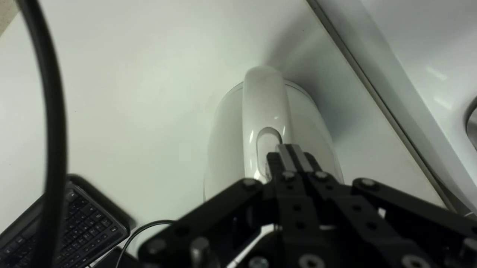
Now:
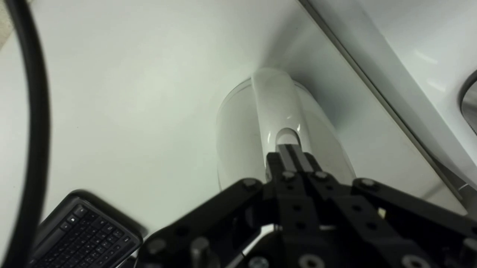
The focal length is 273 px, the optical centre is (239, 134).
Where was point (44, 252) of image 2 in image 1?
[33, 233]
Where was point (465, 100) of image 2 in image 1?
[471, 120]
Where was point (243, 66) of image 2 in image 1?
[245, 65]
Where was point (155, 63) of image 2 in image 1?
[156, 54]
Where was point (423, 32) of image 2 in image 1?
[431, 43]
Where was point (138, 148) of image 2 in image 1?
[133, 138]
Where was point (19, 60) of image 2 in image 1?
[23, 39]
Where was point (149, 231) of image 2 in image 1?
[138, 224]
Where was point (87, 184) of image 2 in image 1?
[81, 170]
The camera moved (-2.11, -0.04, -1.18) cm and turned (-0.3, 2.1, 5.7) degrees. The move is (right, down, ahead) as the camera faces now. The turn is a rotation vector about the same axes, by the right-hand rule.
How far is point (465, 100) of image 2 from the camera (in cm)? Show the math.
In image 1: (471, 120)
Lens distortion: small
Corrected for the turn = (471, 120) rotated by (0.3, -2.1, -5.7) degrees = (452, 97)
Shift in x = 452 − 465 = -13 px
Pixels from centre = 452 − 239 = 213 px
Depth = (focal length × move right − pixels from centre × move ahead) / shift = (273 × (-2.11) − 213 × (-1.18)) / (-13) = (-576.03 − (-251.34)) / (-13) = -324.69 / (-13) = 25.0 cm
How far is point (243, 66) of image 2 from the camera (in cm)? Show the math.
In image 1: (245, 65)
Lens distortion: small
Corrected for the turn = (245, 65) rotated by (0.3, -2.1, -5.7) degrees = (228, 64)
Shift in x = 228 − 243 = -15 px
Pixels from centre = 228 − 239 = -11 px
Depth = (focal length × move right − pixels from centre × move ahead) / shift = (273 × (-2.11) − (-11) × (-1.18)) / (-15) = (-576.03 − 12.98) / (-15) = -589.01 / (-15) = 39.3 cm
